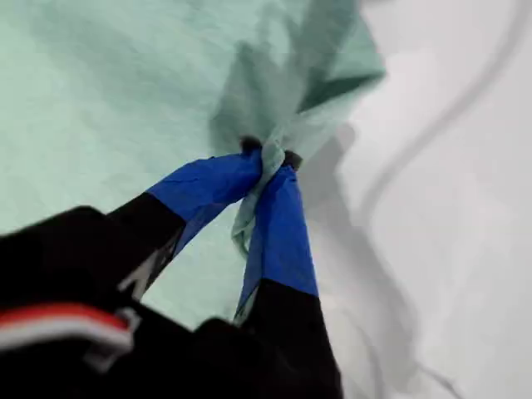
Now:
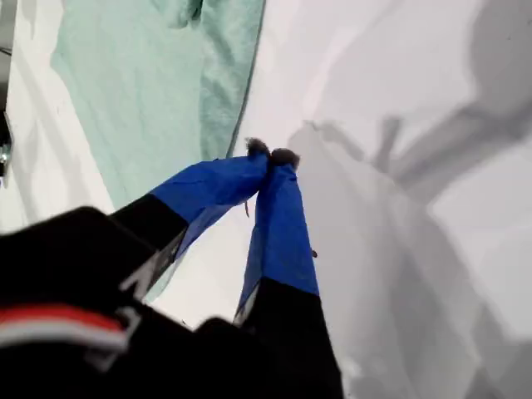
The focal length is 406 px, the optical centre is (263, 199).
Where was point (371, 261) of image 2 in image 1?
[349, 374]
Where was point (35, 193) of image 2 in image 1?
out of view
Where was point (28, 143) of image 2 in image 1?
out of view
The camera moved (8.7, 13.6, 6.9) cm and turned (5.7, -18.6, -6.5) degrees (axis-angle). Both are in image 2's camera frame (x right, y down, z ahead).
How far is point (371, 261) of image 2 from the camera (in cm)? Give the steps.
In image 1: (349, 374)
Lens distortion: small
Corrected for the turn = (349, 374) rotated by (-5.7, 18.6, 6.5) degrees = (484, 470)
Disparity in y = 470 - 261 = 209 px
Pixels from centre = 470 - 199 = 271 px
Depth = (focal length × move down - pixels from centre × move ahead) / disparity = (406 × 13.6 - 271 × 6.9) / 209 = (5521.6 - 1869.9) / 209 = 3651.7 / 209 = 17.5 cm
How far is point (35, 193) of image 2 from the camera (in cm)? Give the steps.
In image 1: out of view, so can't triangulate
Depth by eye ≈ 56.7 cm
